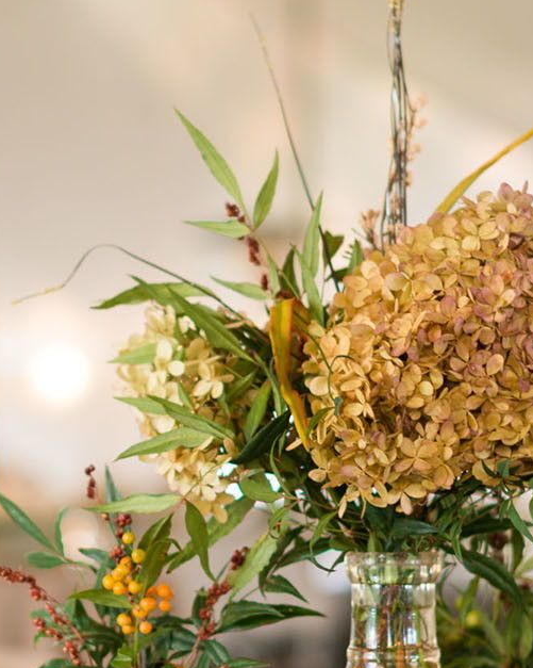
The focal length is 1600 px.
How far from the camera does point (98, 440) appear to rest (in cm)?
762

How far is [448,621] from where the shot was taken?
1.15 meters

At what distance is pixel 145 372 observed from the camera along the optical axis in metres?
1.00

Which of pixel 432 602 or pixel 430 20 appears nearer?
pixel 432 602

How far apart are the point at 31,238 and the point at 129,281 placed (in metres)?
0.49

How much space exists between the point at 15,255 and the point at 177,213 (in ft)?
2.55

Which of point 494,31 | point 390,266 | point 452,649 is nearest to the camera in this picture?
point 390,266

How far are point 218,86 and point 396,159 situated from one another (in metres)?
6.84

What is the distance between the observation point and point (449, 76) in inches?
291

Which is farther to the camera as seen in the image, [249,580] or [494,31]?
[494,31]

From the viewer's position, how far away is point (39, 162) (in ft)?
24.8

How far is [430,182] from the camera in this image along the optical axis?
7581 mm

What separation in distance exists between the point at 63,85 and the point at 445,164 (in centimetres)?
183

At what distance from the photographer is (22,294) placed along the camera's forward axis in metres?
7.36

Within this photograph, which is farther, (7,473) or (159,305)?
(7,473)

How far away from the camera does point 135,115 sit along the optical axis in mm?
7640

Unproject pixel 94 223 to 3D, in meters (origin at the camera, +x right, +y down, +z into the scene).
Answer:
(-0.81, -0.52, 7.61)

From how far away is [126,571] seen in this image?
3.15 feet

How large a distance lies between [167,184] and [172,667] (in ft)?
22.1

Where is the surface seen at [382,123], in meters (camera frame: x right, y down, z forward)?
(0.55, -1.00, 7.61)

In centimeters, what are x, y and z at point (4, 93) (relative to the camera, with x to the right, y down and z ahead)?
(-121, -111, 753)

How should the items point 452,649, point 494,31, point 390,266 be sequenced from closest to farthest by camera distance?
point 390,266
point 452,649
point 494,31

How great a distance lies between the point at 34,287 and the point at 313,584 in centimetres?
189
